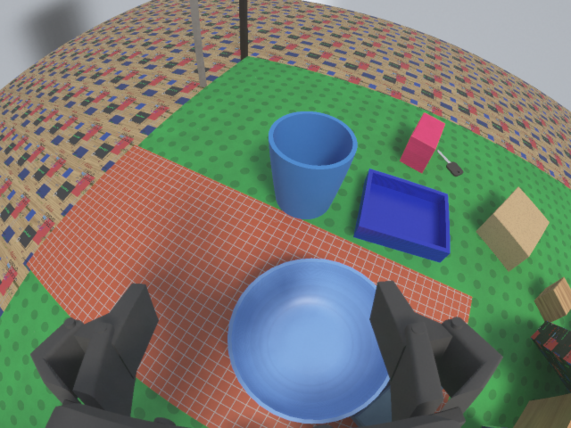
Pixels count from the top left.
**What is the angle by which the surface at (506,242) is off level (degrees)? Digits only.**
90

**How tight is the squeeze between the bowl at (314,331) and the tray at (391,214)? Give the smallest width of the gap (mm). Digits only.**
58

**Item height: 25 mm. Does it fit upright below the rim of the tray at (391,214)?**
No.

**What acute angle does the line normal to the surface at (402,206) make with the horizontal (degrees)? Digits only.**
90

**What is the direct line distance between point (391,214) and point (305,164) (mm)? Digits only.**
137

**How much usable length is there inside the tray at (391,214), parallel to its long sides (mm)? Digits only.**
94

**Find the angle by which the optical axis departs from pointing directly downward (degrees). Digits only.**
35

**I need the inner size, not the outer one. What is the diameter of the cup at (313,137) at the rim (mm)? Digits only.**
73

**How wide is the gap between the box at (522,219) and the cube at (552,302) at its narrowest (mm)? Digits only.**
55

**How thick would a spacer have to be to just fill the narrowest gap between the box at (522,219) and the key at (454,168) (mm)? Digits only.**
75

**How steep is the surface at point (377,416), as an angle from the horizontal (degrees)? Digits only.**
0

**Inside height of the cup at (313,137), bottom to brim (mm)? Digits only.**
78

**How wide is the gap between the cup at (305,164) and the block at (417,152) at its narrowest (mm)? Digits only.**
114

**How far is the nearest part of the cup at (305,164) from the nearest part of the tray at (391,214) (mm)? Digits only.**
30

